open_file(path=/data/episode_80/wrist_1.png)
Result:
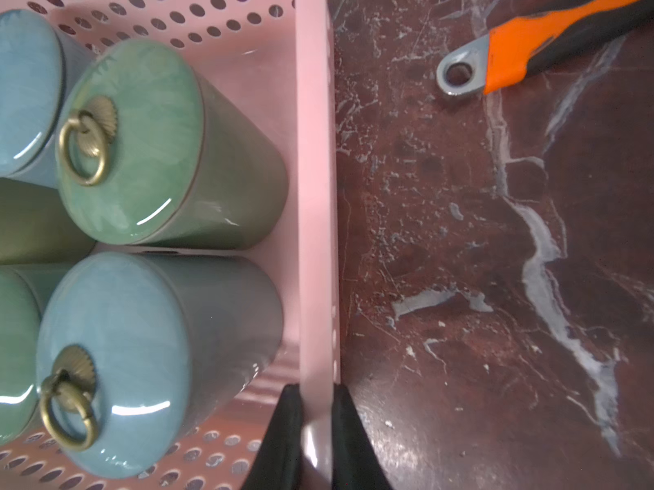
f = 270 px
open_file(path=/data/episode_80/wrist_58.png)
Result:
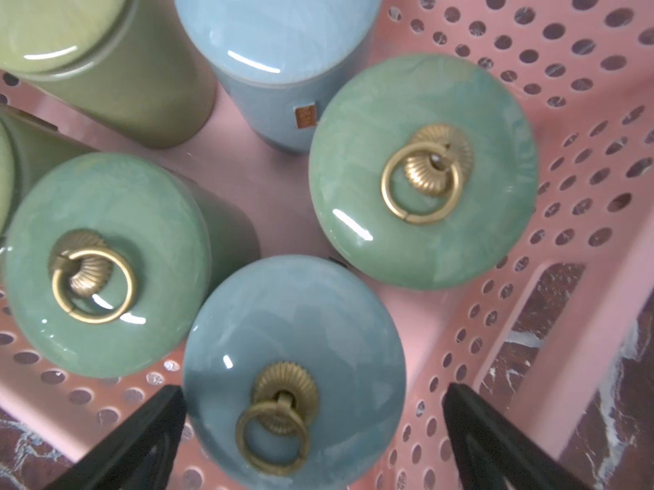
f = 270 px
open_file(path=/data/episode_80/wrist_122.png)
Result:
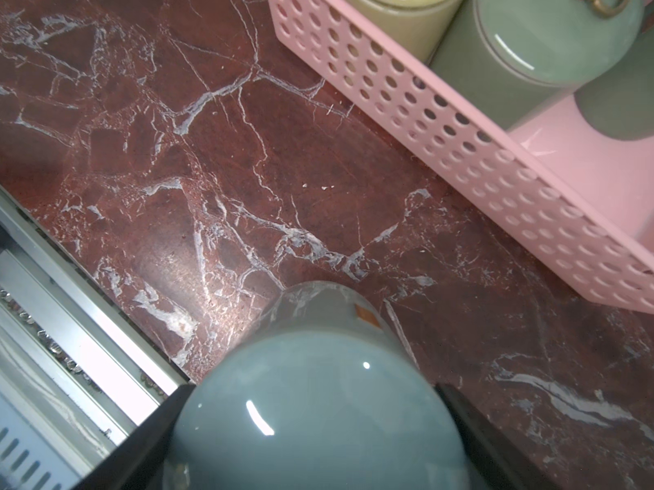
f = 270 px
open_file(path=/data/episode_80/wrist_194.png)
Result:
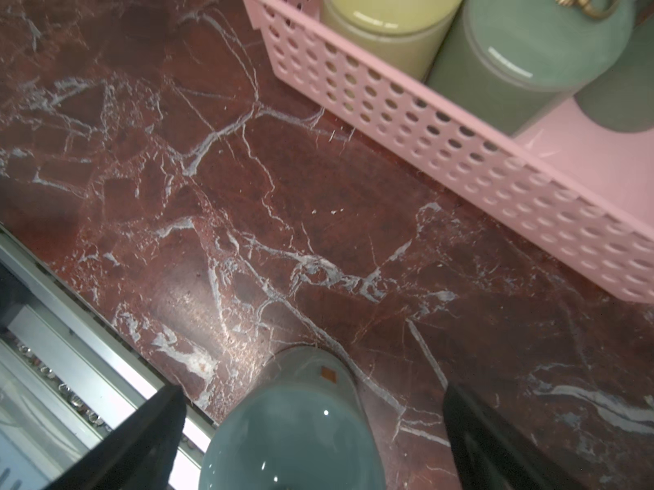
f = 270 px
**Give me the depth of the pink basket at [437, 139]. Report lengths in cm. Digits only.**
17.2

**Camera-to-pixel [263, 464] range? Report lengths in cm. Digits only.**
11.1

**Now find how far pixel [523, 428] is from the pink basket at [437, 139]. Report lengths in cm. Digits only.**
19.5

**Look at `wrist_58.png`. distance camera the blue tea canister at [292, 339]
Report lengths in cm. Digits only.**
9.0

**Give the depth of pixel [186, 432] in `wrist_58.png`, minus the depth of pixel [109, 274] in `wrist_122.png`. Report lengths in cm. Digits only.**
-7.7

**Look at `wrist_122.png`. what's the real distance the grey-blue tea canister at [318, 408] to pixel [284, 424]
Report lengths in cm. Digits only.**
0.9

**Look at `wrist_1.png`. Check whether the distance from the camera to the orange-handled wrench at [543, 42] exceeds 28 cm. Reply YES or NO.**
NO

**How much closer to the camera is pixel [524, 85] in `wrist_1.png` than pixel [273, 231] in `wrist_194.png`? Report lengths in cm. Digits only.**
6.7

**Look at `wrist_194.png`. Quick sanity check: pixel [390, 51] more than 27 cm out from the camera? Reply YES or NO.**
NO

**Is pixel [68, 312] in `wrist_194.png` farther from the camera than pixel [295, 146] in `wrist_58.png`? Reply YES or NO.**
YES

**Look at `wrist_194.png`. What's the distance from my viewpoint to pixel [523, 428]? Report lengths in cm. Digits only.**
20.1

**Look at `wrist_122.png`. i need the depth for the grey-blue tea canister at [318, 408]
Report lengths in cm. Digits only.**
6.7

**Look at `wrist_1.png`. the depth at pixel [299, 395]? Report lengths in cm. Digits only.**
8.6

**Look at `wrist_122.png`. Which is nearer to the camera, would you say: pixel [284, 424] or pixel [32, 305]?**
pixel [284, 424]

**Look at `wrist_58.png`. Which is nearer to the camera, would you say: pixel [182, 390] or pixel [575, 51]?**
pixel [182, 390]

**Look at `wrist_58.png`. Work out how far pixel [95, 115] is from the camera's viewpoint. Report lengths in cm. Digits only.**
13.5

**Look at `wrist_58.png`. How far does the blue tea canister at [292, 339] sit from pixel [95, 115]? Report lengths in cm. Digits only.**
14.9

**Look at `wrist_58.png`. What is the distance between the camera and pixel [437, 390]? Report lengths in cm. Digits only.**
15.5

